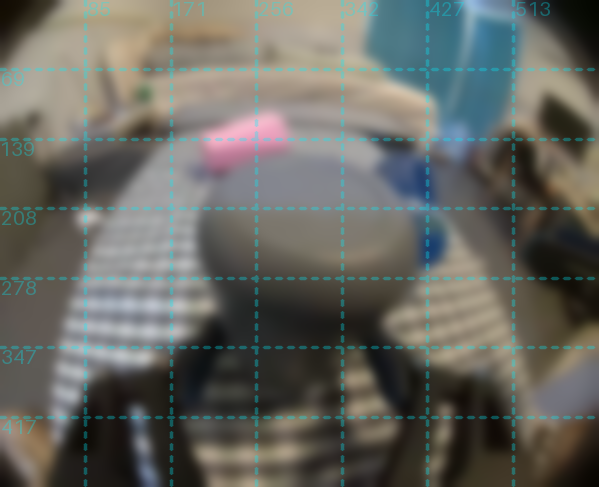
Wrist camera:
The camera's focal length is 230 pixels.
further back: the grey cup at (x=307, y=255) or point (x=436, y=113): point (x=436, y=113)
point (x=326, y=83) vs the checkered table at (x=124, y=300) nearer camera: checkered table at (x=124, y=300)
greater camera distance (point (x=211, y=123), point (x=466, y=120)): point (x=466, y=120)
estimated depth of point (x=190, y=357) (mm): 77
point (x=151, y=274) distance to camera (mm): 153
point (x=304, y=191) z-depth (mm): 67
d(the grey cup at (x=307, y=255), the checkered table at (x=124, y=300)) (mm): 155
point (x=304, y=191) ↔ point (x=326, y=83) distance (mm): 1381
